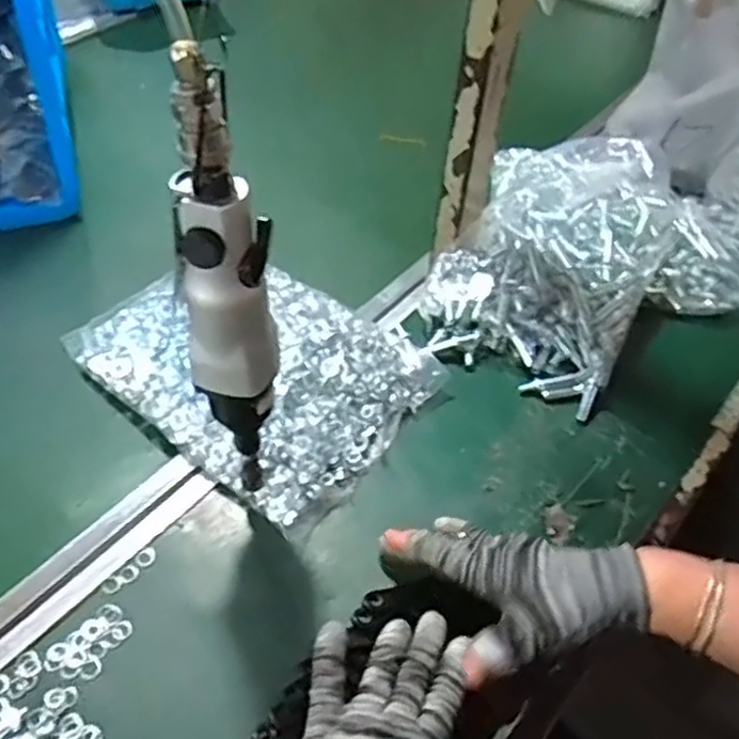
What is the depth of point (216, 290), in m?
0.374
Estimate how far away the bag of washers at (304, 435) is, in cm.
60.8
